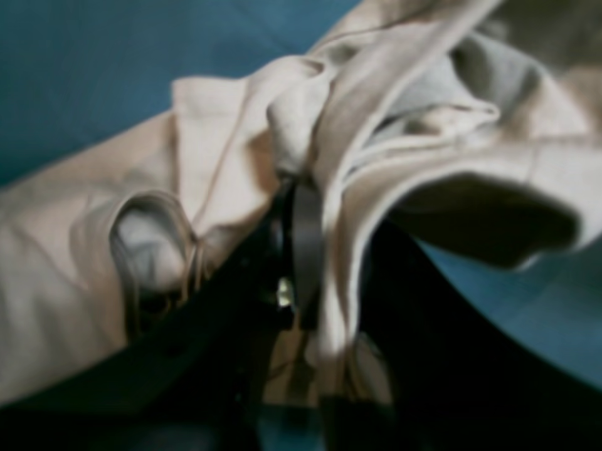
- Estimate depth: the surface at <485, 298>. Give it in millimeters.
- 159 mm
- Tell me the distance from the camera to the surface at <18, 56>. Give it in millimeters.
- 240 mm
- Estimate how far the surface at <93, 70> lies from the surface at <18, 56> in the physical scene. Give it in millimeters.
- 65 mm
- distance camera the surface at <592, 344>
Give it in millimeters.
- 145 mm
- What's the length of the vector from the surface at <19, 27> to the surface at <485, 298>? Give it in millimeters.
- 327 mm
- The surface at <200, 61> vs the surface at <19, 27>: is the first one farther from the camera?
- no
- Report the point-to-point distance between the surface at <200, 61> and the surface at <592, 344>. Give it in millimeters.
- 244 mm
